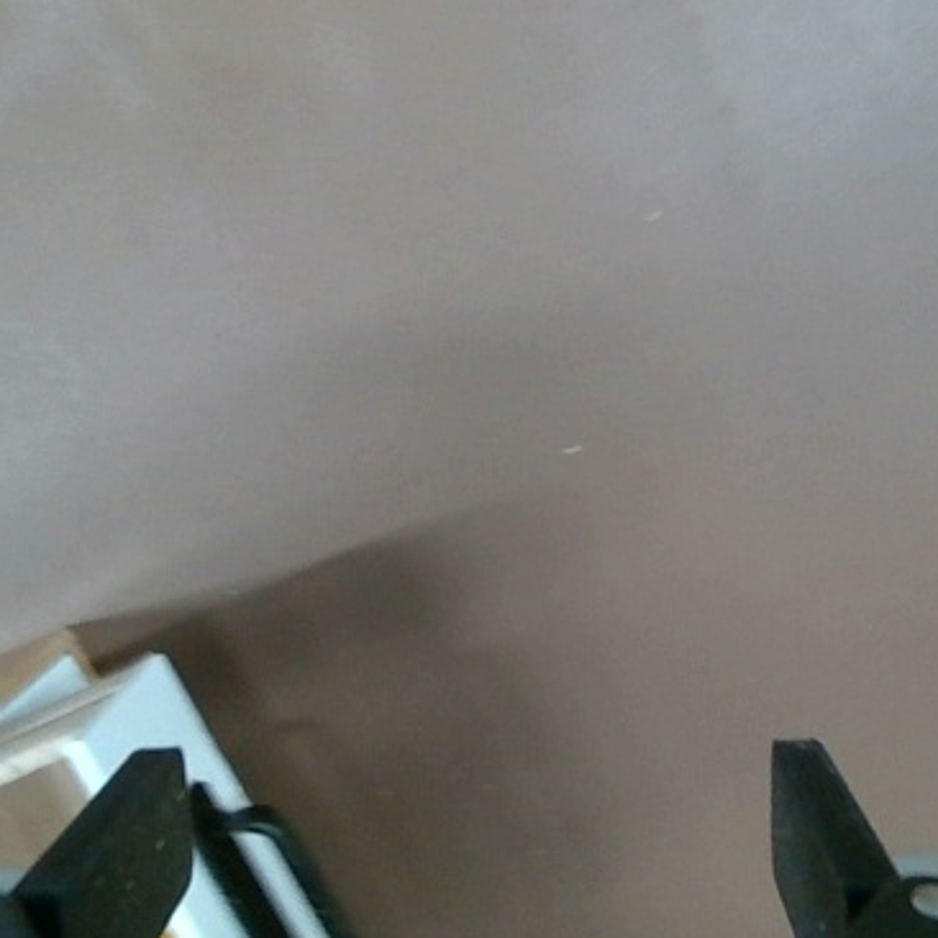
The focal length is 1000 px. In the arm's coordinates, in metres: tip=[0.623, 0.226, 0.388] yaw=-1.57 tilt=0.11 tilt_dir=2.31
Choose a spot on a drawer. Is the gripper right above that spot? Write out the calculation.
Drawer: pixel (106, 741)
Going straight down, the gripper lands at: (581, 369)
Error right in the image ≈ -0.187 m
Error up in the image ≈ -0.124 m
Image right, in the arm's axes = (cos(yaw), sin(yaw)) = (cos(-1.57), sin(-1.57)) = (0.001, -1.000)
Image up, in the arm's axes = (-sin(yaw), cos(yaw)) = (1.000, 0.001)
Move = error right × image right + error up × image up = -0.187 × (0.001, -1.000) + (-0.124) × (1.000, 0.001) = (-0.124, 0.187) m
New position = tip + move = (0.623, 0.226) + (-0.124, 0.187) = (0.499, 0.413) m
Length of the move = √((-0.124)² + 0.187²) = 0.224 m
Lined up (within 0.02 m)? 0.224 ≥ 0.02, so no
